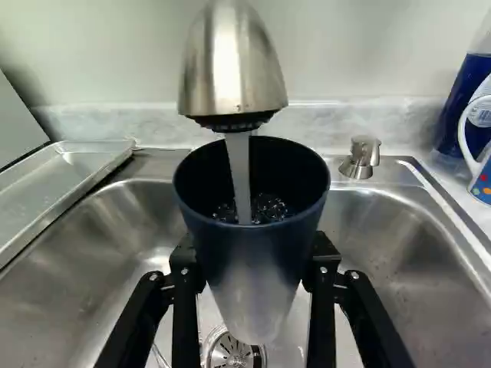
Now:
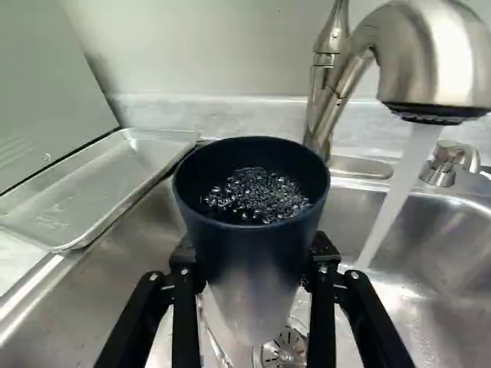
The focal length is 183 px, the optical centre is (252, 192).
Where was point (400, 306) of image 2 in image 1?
hidden
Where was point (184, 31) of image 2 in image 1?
[104, 39]
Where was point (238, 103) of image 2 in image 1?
[171, 109]
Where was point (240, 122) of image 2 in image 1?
[177, 128]
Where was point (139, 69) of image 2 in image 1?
[64, 79]
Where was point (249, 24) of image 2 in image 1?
[168, 29]
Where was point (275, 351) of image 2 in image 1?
[225, 357]
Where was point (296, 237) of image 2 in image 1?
on the gripper
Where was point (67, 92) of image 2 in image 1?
out of view
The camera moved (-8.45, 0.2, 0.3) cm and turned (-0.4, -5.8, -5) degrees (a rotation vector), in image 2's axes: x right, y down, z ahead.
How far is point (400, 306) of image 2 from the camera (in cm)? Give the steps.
Match in image 1: hidden, so can't triangulate
Estimated depth ≈ 33.1 cm
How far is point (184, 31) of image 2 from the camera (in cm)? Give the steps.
Match in image 1: (104, 39)
Lens distortion: too large to triangulate
Estimated depth ≈ 35.1 cm
